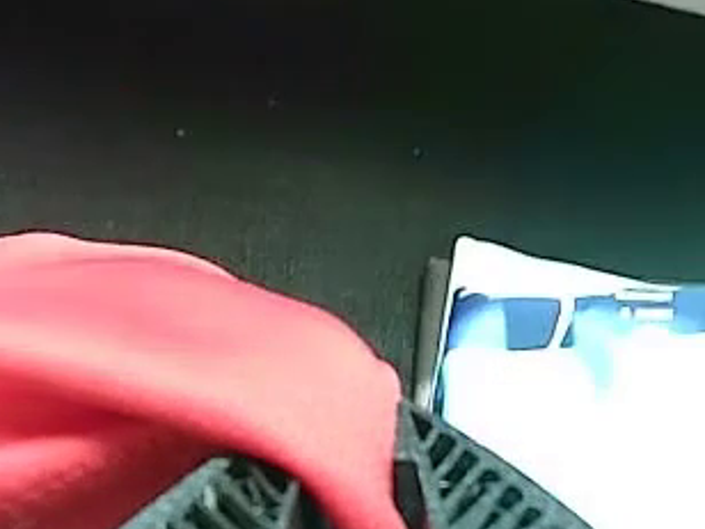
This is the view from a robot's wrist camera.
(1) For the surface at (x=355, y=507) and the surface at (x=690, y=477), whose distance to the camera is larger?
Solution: Looking at the surface at (x=355, y=507) and the surface at (x=690, y=477), the one further back is the surface at (x=690, y=477).
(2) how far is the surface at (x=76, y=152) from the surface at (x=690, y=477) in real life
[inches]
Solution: The surface at (x=690, y=477) and the surface at (x=76, y=152) sit about 9.7in from each other.
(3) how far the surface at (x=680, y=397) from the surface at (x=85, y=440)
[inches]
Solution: The distance of the surface at (x=680, y=397) from the surface at (x=85, y=440) is about 9.1in.
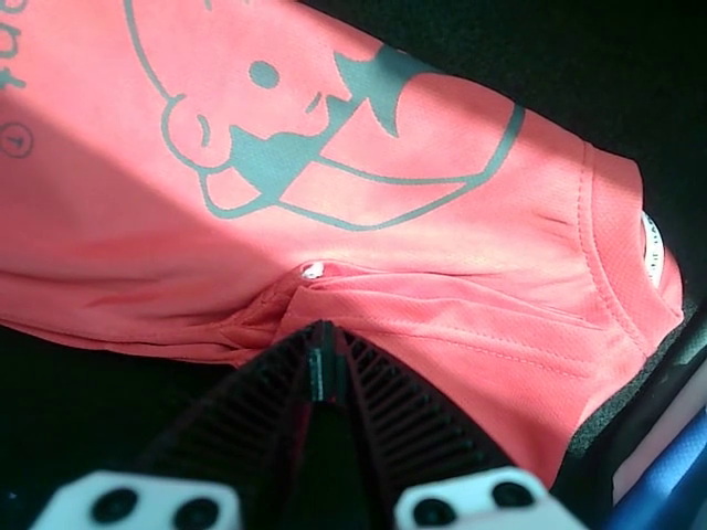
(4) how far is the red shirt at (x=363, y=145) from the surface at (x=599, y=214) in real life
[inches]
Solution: The surface at (x=599, y=214) and the red shirt at (x=363, y=145) sit about 3.3in from each other.
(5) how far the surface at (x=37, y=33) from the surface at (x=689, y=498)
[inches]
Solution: The distance of the surface at (x=37, y=33) from the surface at (x=689, y=498) is about 10.8in.
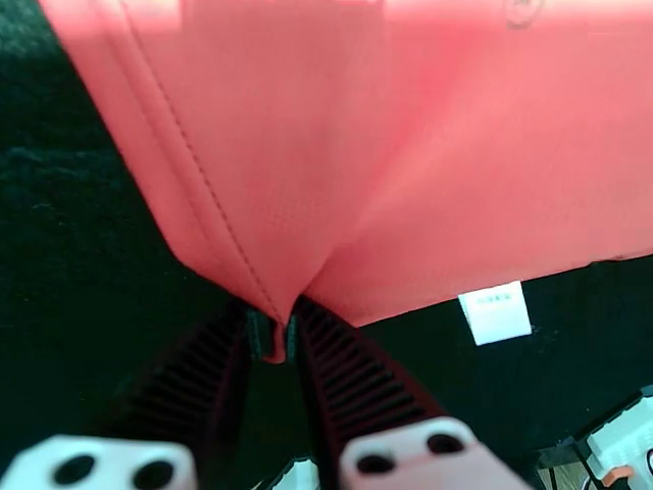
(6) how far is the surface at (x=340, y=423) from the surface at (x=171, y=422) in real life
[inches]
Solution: The surface at (x=171, y=422) and the surface at (x=340, y=423) sit about 1.2in from each other.
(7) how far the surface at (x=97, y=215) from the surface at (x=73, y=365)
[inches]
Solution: The distance of the surface at (x=97, y=215) from the surface at (x=73, y=365) is about 3.1in.
